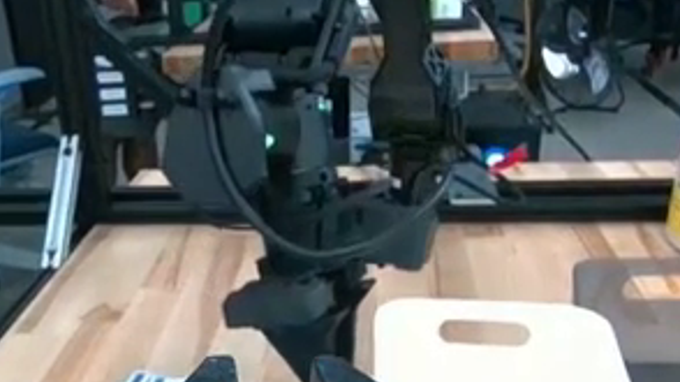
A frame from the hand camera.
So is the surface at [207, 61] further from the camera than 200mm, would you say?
yep
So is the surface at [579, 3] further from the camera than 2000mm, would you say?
yep
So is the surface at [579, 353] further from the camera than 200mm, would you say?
yep
